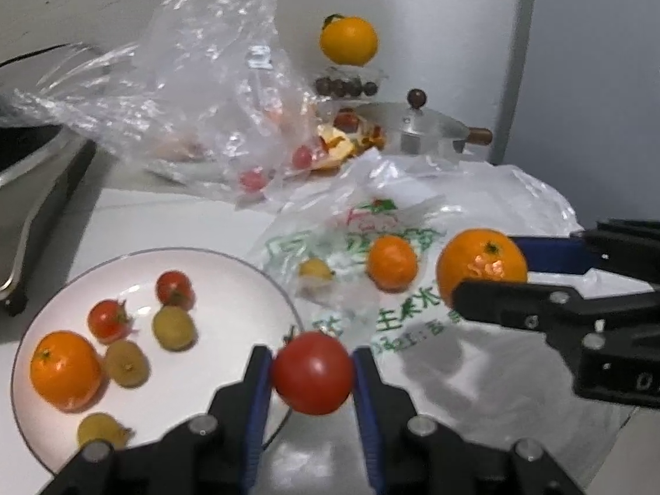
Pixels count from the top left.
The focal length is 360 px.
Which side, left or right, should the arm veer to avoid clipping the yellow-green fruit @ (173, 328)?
right
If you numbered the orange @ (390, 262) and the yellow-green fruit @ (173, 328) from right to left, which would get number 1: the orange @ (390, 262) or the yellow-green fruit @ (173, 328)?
the orange
